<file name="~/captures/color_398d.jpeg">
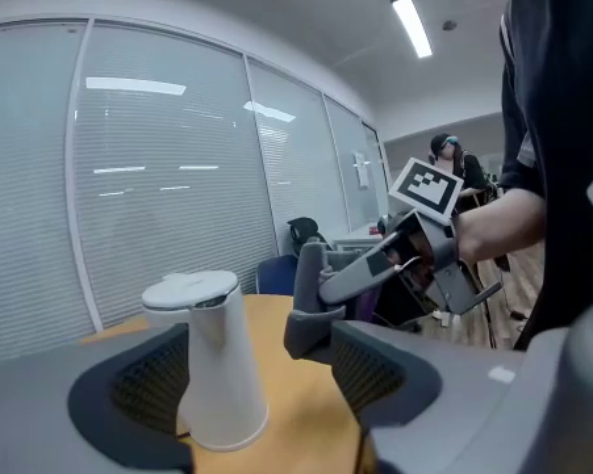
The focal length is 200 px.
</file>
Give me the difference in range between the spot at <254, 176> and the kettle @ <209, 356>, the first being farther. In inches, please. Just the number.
41.0
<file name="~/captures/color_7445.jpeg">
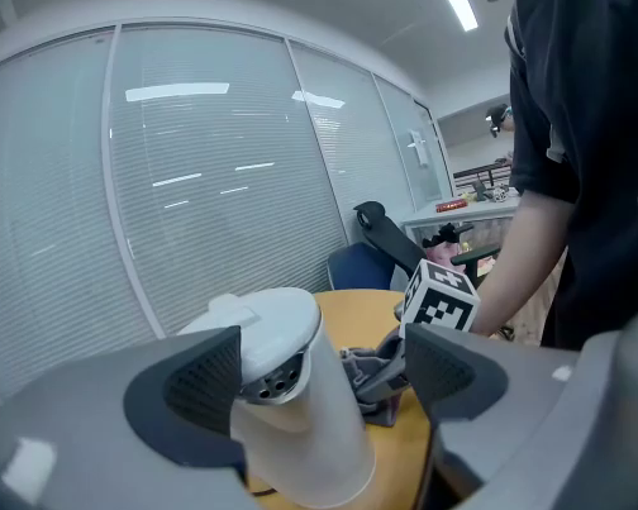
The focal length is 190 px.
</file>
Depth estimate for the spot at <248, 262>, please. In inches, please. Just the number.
33.7
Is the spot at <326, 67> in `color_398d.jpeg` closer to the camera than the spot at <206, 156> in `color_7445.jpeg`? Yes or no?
no
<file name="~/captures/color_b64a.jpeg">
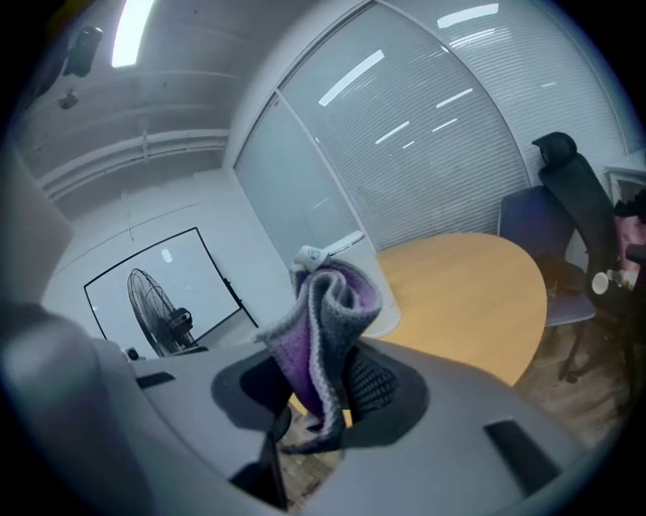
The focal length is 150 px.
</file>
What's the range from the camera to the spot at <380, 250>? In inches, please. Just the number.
42.3
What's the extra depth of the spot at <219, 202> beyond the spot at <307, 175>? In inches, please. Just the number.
17.9
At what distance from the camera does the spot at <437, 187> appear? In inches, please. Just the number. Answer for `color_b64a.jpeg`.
27.6
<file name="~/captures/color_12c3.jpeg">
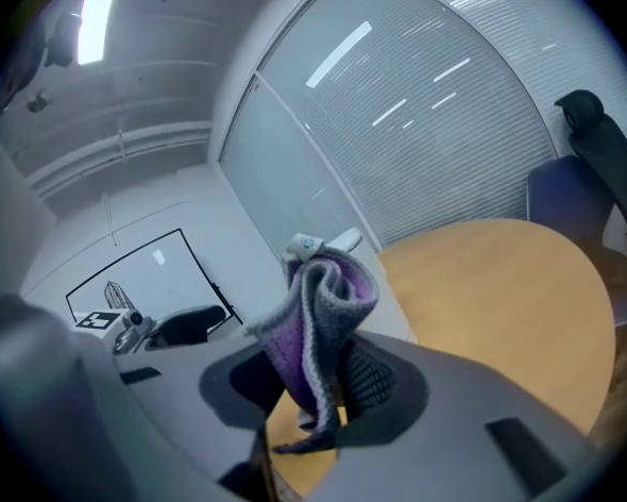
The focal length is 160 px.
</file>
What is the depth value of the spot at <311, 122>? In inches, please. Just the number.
32.4
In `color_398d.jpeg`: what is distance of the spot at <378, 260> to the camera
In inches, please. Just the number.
7.1
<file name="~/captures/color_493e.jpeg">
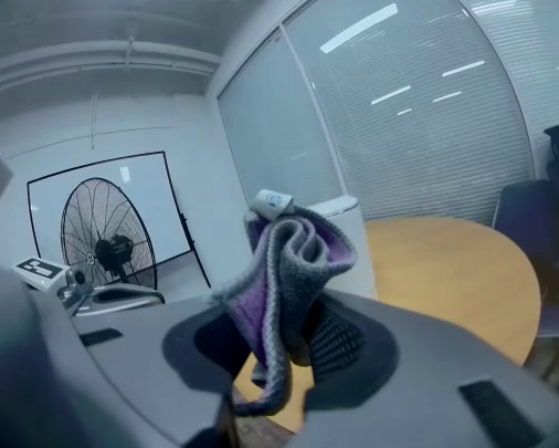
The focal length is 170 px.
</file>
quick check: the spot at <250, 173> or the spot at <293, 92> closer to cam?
spot at <293, 92>
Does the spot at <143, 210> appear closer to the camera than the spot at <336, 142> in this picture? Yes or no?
no
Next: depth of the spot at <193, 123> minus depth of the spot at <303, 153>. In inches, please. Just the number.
18.2
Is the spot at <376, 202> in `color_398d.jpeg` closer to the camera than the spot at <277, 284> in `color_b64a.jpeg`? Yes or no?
no
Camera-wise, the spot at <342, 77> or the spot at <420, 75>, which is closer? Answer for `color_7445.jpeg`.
spot at <342, 77>
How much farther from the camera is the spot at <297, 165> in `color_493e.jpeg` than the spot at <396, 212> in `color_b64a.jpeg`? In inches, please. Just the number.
11.1
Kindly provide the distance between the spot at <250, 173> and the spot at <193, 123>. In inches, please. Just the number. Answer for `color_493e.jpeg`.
36.9
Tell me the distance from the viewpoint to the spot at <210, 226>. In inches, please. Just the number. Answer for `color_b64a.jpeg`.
58.1
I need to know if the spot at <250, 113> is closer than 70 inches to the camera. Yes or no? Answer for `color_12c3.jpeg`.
yes
